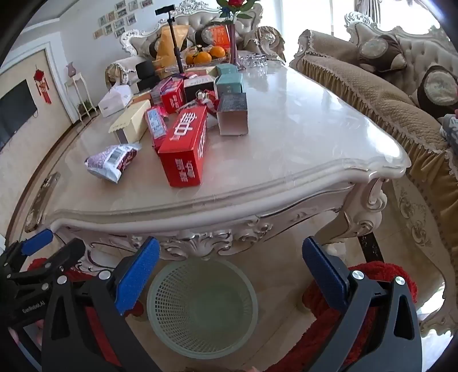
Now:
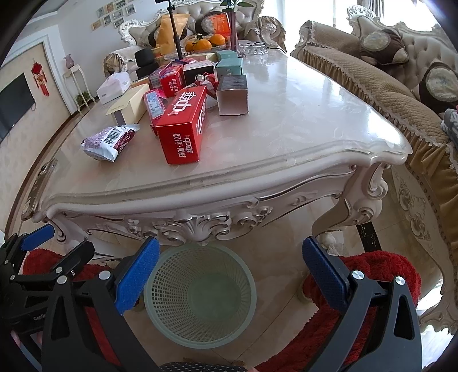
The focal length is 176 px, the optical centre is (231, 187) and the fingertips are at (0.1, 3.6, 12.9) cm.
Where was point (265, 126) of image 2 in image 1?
[266, 146]
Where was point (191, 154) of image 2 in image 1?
[193, 179]
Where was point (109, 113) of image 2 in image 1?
[111, 131]
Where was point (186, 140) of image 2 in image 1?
[188, 165]
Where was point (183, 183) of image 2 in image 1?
[186, 206]
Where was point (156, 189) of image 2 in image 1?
[160, 211]
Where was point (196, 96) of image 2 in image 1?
[197, 118]
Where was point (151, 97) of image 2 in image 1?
[153, 115]
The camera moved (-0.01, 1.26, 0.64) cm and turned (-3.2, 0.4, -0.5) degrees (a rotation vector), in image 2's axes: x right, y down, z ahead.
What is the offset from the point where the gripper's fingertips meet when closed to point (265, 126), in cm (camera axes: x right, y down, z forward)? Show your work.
In image 1: (266, 146)
Lens distortion: too large to triangulate
Estimated depth ≈ 20.2 cm
Right of the camera ≈ 4.1 cm
Down from the camera ≈ -7.5 cm
Offset = (right, down, depth) − fingertips = (4.1, -7.5, 20.2) − (0.1, 3.6, 12.9) = (4.0, -11.1, 7.3) cm
Would closing now pinch that exact spot? no
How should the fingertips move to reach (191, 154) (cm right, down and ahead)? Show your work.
In image 1: (193, 179)
Lens distortion: small
Without the rotation = (193, 179) rotated by (3.2, -0.4, 0.5) degrees = (192, 169)
Disparity in y = 169 − 154 = 15 px
Pixels from centre = 169 − 187 = -18 px
Depth = (focal length × move down − pixels from centre × move ahead) ÷ disparity = (176 × 1.26 − (-18) × 0.64) ÷ 15 = (221.76 − (-11.52)) ÷ 15 = 233.28 ÷ 15 = 15.6 cm
Right of the camera ≈ -3.7 cm
Down from the camera ≈ -3.0 cm
Offset = (right, down, depth) − fingertips = (-3.7, -3.0, 15.6) − (0.1, 3.6, 12.9) = (-3.8, -6.6, 2.7) cm
Would closing now pinch that exact spot? no
